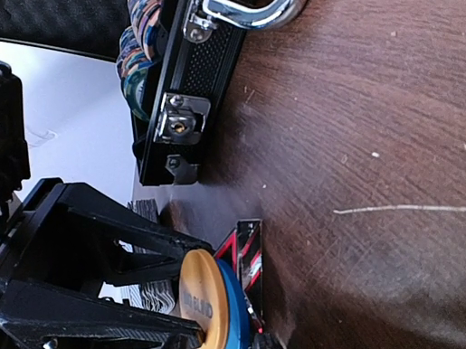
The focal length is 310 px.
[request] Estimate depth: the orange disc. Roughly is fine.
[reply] It's about 0.11 m away.
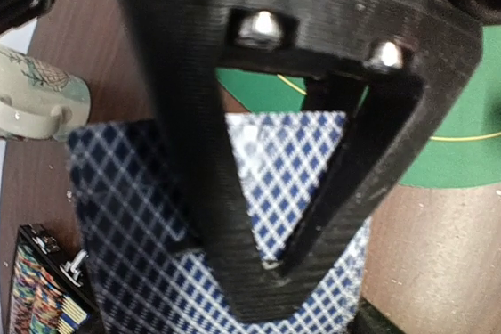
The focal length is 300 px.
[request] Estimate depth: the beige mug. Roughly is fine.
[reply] It's about 0.19 m away.
